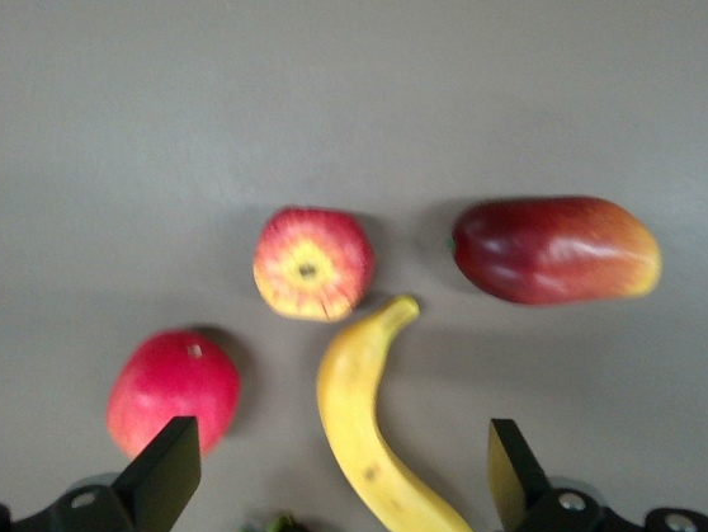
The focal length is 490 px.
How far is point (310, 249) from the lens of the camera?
269 mm

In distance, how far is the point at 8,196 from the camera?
13.44 inches

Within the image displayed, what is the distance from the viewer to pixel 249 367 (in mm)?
344

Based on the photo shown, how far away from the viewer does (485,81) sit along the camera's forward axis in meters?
0.309

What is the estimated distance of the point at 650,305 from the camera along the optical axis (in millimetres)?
318

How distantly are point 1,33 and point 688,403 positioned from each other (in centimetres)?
52.0

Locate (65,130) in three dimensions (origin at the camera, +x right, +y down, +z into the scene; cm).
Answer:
(-19.3, -9.1, 33.3)

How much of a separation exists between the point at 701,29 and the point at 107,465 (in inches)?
19.50

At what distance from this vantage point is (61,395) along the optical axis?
35.7 centimetres

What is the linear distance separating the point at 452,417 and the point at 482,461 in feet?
0.128

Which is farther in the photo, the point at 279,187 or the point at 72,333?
the point at 72,333

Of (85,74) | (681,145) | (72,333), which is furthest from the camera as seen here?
(72,333)

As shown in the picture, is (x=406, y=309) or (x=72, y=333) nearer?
(x=406, y=309)

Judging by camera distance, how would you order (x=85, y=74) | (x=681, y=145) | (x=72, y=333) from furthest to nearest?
(x=72, y=333)
(x=85, y=74)
(x=681, y=145)

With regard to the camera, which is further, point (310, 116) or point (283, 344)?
point (283, 344)

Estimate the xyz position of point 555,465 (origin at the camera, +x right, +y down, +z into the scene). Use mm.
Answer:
(140, 139, 337)

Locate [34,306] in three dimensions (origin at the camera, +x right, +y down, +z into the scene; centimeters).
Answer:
(-22.2, 2.8, 35.0)

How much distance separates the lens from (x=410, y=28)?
12.13 inches

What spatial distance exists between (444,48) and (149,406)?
27.8 centimetres

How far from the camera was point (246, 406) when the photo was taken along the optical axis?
0.348 m

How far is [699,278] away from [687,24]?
16.2 cm

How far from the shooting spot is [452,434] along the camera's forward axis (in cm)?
34.0

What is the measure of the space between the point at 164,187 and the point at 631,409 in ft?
1.149
